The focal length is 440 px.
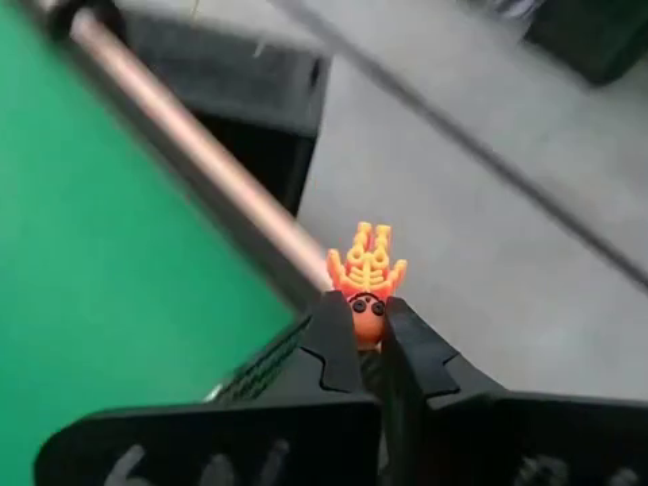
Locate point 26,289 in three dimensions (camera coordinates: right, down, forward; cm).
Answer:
(-21.6, 3.4, 31.1)

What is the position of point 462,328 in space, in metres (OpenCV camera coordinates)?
(0.395, 0.246, 1.248)

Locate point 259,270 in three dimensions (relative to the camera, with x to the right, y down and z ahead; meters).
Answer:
(-0.051, 0.022, 0.345)

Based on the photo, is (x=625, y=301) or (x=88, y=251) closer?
(x=88, y=251)

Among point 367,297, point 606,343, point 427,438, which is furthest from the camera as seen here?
point 606,343

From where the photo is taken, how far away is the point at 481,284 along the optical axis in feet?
4.47

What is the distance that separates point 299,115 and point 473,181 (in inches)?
37.54

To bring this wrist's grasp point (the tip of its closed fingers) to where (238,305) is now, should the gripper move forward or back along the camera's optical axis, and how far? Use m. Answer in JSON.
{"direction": "forward", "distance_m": 0.222}

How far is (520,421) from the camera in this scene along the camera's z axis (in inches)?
1.49

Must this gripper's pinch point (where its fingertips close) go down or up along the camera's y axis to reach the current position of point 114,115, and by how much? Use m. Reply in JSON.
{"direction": "up", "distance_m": 0.143}

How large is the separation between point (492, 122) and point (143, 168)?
5.930 feet

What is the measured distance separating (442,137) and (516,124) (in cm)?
41.0

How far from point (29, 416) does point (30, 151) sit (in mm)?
237

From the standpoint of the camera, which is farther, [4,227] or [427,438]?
[4,227]

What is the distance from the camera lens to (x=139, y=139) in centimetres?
41.0

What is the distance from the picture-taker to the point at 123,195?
374 millimetres

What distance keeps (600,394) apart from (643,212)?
905 millimetres

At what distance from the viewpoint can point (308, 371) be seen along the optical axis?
67mm

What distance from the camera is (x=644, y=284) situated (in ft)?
4.92

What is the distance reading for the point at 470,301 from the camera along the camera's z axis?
4.312 ft

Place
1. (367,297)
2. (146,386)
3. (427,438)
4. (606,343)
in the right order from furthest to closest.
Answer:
(606,343) > (146,386) > (367,297) > (427,438)

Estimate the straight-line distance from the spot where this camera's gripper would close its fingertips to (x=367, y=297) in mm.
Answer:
8

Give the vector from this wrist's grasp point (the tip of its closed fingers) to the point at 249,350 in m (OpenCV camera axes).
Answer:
(-0.064, 0.058, 0.203)

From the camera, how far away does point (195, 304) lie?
327 mm

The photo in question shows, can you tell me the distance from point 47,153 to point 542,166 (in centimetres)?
181.3

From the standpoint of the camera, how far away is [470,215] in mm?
1536

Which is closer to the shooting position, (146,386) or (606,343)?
(146,386)
